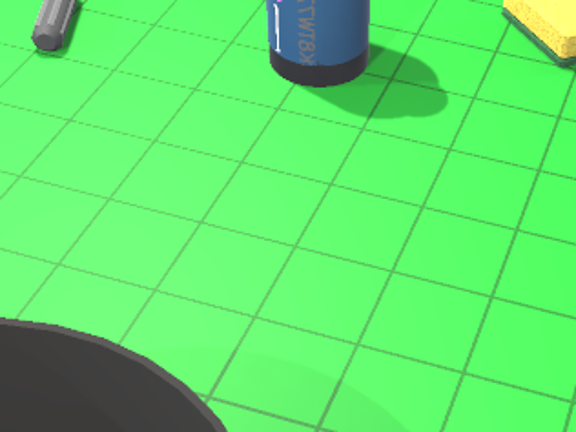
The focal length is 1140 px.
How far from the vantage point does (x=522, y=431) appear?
486 millimetres

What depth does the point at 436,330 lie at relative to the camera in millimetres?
532

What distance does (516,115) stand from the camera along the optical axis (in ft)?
2.15

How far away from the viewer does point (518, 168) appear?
0.62 metres

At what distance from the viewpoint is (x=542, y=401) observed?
0.50 m

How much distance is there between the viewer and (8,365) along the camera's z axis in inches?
15.78
